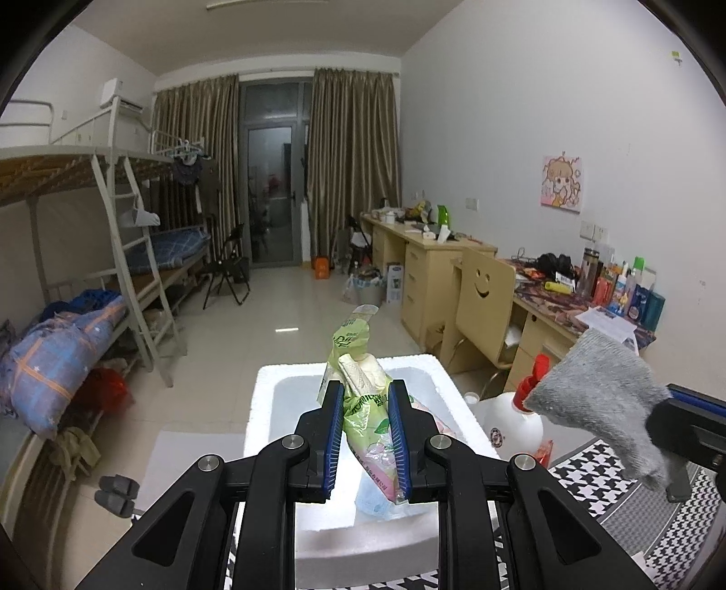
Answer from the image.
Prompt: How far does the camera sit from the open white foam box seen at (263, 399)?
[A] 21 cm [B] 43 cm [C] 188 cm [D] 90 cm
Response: A

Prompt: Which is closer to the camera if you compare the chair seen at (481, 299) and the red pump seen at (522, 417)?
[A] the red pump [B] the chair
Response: A

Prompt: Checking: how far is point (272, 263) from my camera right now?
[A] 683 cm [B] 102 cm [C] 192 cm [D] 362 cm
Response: D

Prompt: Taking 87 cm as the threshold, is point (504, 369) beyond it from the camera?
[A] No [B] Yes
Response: B

